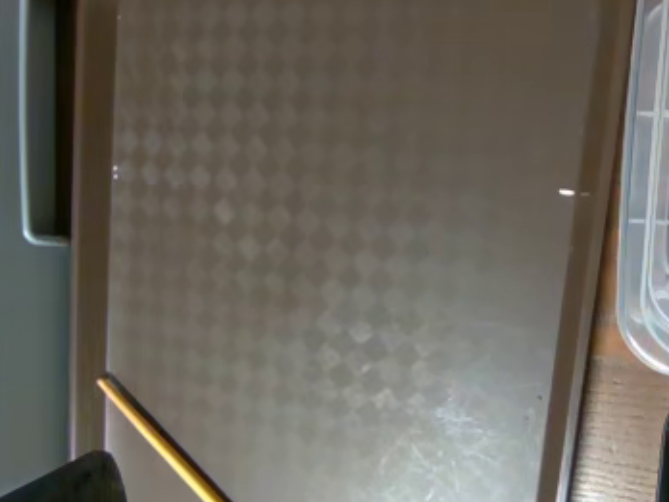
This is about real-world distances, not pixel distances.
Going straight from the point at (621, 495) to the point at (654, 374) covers 5.9 cm.
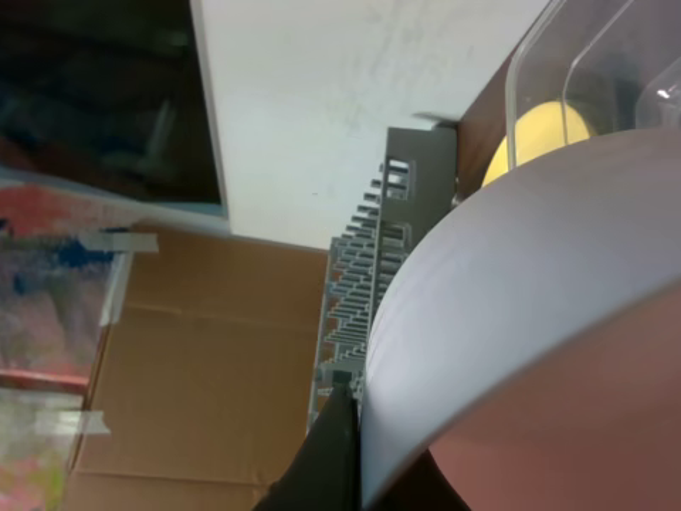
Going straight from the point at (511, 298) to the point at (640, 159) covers 3.3 cm.
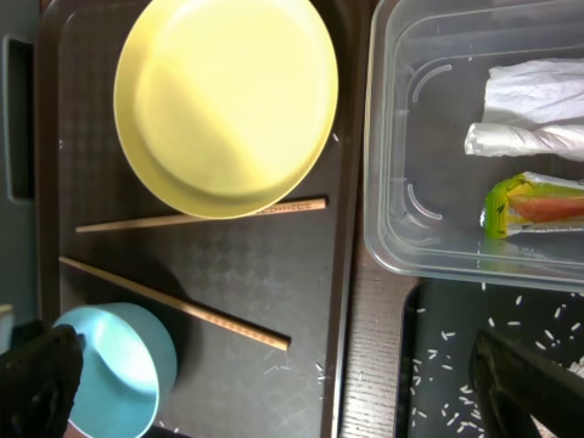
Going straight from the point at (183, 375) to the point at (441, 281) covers 23.4 cm.
